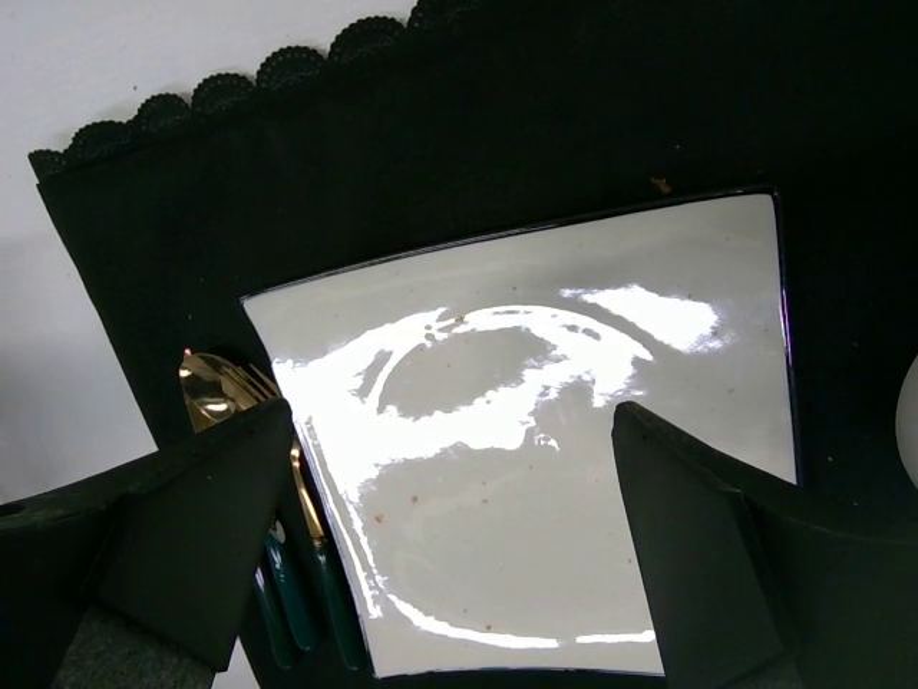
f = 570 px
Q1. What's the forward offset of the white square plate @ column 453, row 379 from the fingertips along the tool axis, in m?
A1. 0.064 meters.

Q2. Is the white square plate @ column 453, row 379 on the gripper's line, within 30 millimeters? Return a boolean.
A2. False

